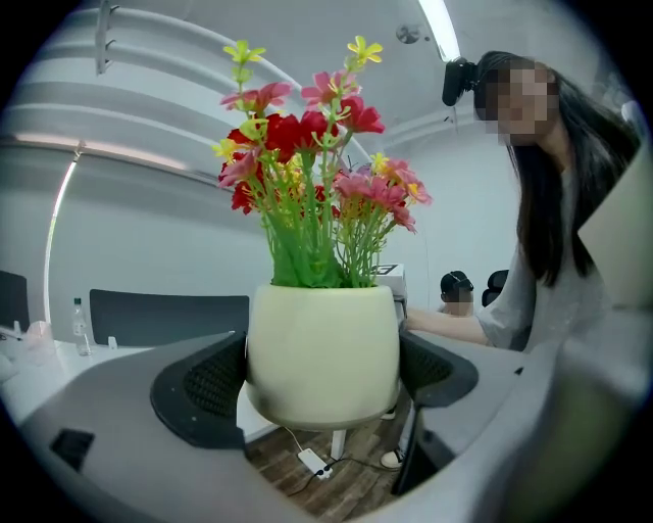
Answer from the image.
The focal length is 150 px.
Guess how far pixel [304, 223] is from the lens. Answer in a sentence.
The range from the camera to pixel [304, 223] is 2.8 inches.
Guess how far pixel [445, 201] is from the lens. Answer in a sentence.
The range from the camera to pixel [445, 201] is 49.6 inches.
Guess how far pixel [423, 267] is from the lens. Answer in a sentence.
The range from the camera to pixel [423, 267] is 53.4 inches.
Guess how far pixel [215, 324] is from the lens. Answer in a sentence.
The range from the camera to pixel [215, 324] is 23.7 inches.
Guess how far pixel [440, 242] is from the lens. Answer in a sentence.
The range from the camera to pixel [440, 242] is 50.5 inches.
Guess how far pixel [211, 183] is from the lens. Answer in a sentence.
The range from the camera to pixel [211, 183] is 31.4 inches.
